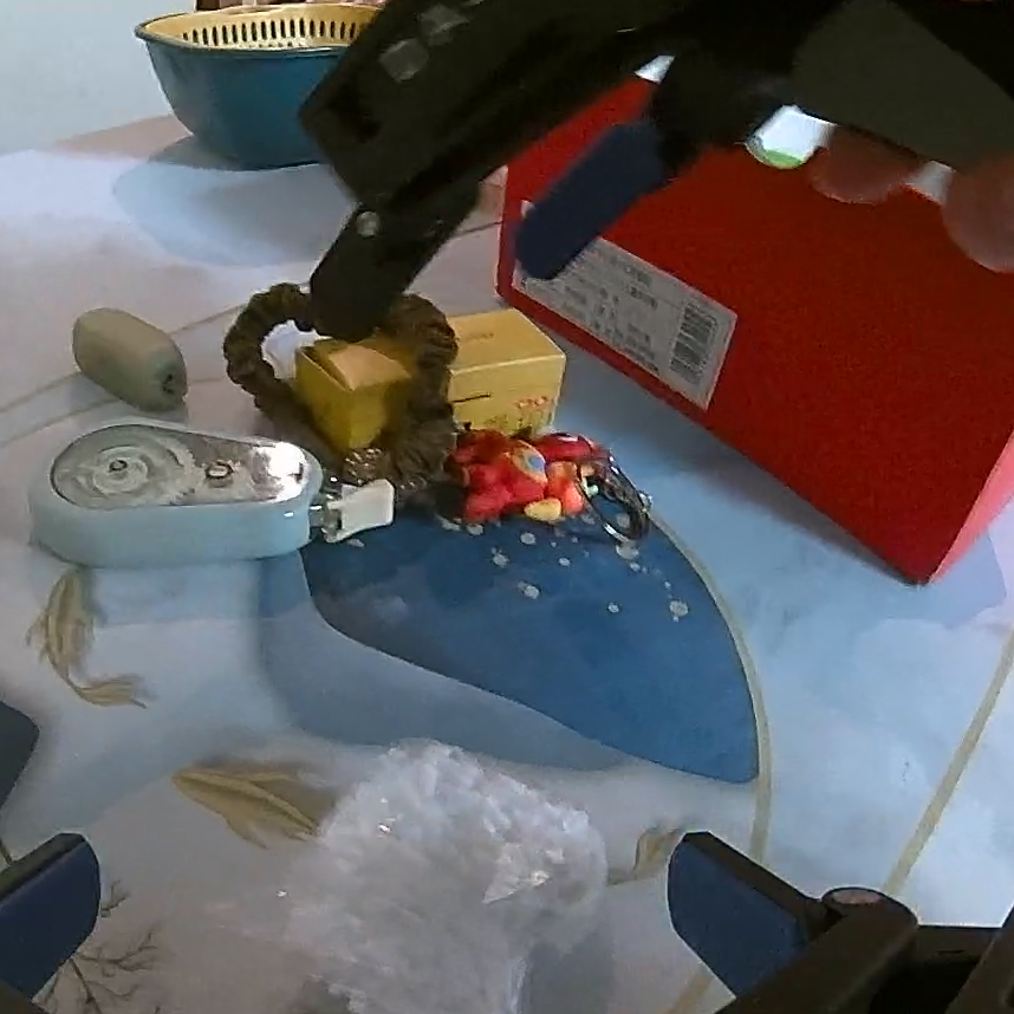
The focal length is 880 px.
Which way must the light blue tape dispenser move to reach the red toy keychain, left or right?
right
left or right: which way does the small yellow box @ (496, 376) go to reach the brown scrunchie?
left
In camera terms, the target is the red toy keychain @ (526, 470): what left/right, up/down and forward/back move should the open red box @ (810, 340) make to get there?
left 8.8 cm; down 4.3 cm; forward 0.4 cm
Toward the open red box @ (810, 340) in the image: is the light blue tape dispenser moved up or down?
up
